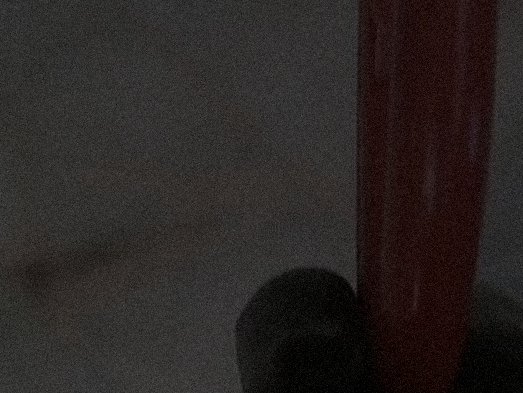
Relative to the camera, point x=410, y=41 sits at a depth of 2.5 in.
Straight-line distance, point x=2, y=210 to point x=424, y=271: 27.0 in.
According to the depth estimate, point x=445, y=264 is 2.5 in from the camera.
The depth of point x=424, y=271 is 2.5 in.
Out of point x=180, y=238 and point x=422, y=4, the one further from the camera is point x=180, y=238.
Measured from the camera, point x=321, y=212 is 24.5 in away.
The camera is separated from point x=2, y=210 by 27.7 in.
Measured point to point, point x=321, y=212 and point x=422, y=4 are 22.1 in apart.
